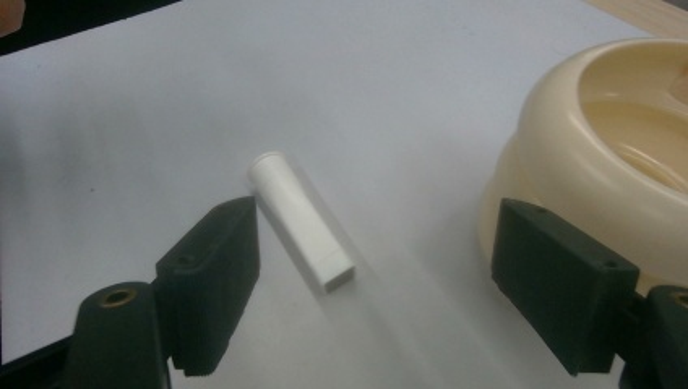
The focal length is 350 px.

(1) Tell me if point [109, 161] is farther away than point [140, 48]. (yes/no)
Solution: No.
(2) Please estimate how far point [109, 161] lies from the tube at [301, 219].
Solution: About 0.165 m.
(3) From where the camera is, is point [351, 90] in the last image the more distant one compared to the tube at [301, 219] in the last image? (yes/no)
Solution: Yes.
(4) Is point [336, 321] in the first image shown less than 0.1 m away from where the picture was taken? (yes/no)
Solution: No.
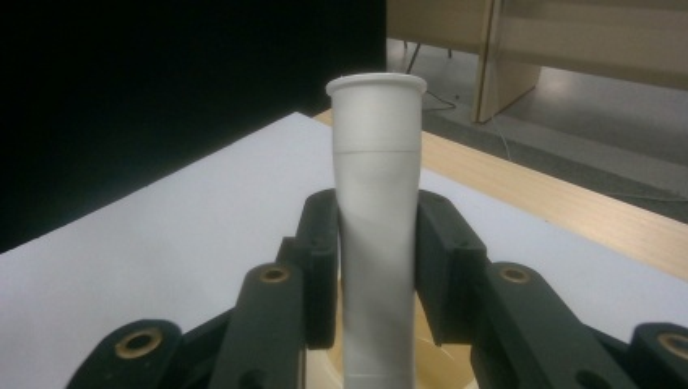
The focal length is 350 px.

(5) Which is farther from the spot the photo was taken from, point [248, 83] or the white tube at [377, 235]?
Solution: Point [248, 83].
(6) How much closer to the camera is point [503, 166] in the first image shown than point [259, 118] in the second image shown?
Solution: 0.847 m.
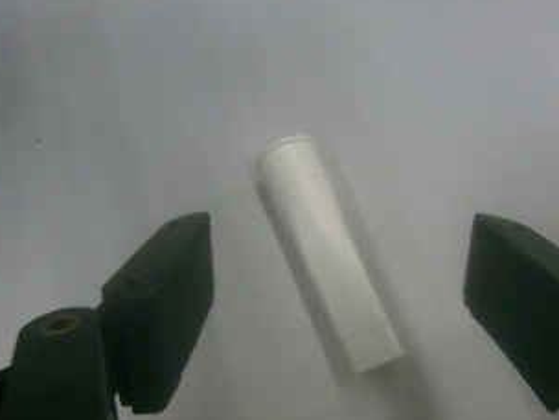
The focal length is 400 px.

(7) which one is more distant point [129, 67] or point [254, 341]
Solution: Point [129, 67].
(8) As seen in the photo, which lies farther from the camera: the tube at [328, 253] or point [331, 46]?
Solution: Point [331, 46].
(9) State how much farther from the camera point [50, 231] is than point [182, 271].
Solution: About 0.106 m.
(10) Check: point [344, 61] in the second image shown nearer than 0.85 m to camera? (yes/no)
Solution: No.
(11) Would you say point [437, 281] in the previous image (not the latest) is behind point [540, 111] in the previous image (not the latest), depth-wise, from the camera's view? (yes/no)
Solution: No.
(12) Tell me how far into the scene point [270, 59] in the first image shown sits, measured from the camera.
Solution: About 0.312 m.
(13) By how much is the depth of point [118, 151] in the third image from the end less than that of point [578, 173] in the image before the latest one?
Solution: 1.208 m.
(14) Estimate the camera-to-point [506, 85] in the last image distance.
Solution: About 0.181 m.
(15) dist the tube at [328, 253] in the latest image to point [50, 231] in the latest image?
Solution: About 0.129 m.
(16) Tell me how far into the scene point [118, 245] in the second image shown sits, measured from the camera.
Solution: About 0.379 m.
